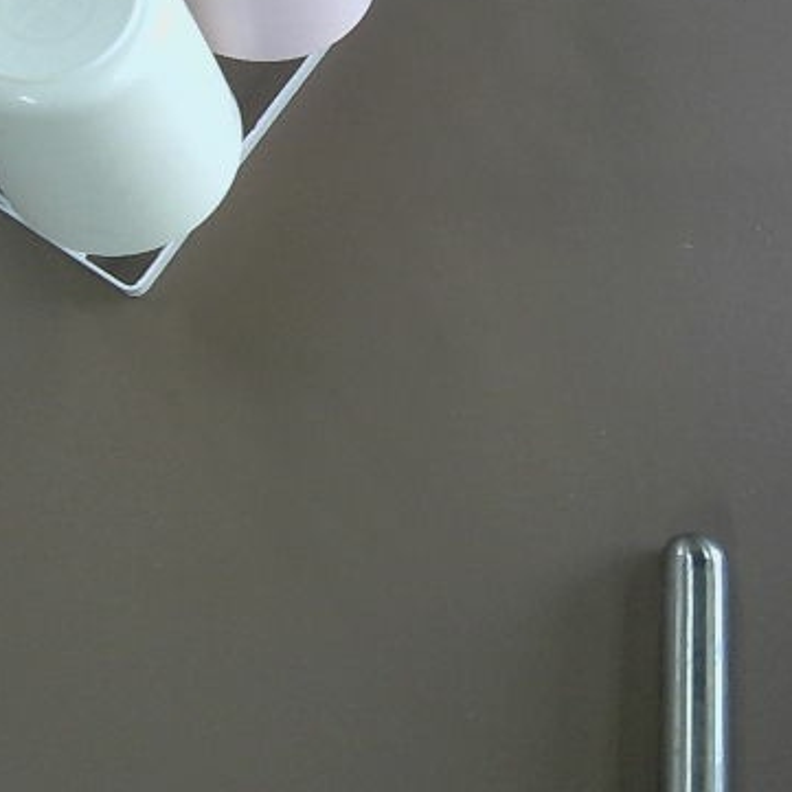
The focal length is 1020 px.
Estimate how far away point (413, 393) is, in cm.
39.4
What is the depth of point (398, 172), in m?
0.41
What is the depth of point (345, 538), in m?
0.38
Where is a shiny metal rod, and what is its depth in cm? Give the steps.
Pixel: (698, 578)
Edges: (663, 663), (727, 663)
Size in pixels = 727 - 663 = 64 px
Actual size ~ 2.3 cm
Distance = focal length * actual size / size in pixels = 1020 * 2.3 / 64 = 36.7 cm
